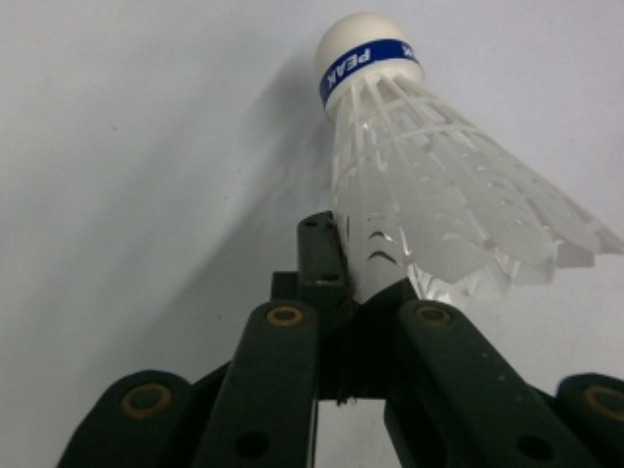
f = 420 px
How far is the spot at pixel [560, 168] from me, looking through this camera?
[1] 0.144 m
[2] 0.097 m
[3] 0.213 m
1
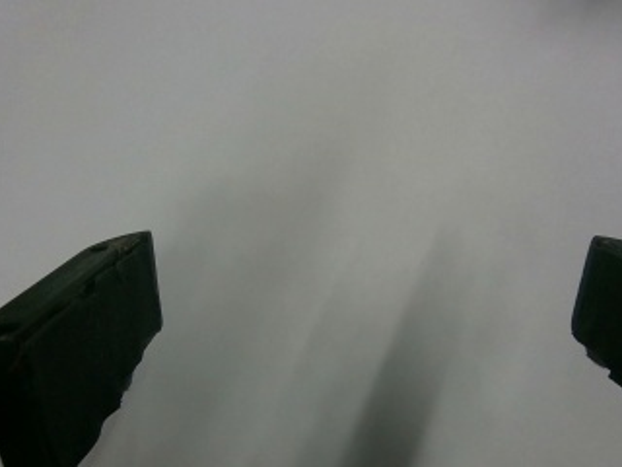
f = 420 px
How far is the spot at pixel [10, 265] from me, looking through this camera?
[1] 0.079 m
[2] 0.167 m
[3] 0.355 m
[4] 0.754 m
2
